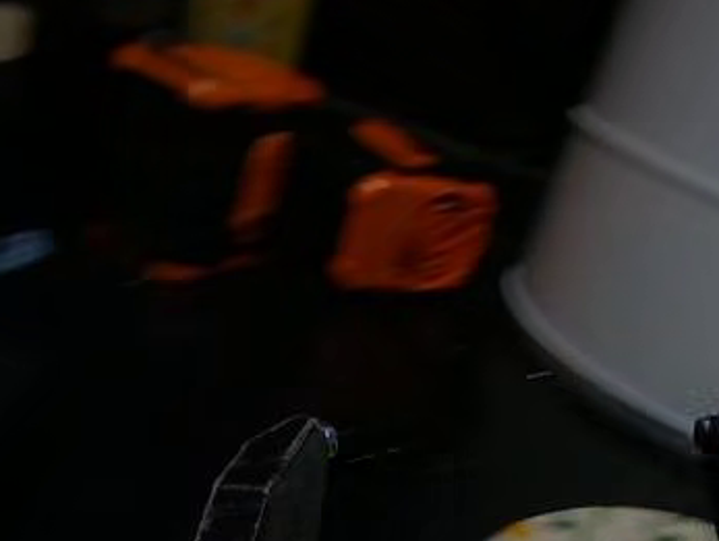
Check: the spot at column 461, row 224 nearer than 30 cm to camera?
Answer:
no
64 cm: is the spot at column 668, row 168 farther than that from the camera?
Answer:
no
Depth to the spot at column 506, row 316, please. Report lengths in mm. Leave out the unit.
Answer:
439
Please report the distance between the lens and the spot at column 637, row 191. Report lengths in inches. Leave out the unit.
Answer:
15
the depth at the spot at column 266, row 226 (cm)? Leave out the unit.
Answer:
39
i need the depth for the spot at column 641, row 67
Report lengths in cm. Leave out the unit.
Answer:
39
